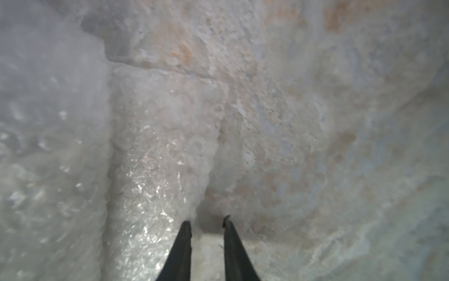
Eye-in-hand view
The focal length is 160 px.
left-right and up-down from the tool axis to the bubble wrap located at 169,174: left 3 cm, up 3 cm
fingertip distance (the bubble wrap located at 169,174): 4 cm
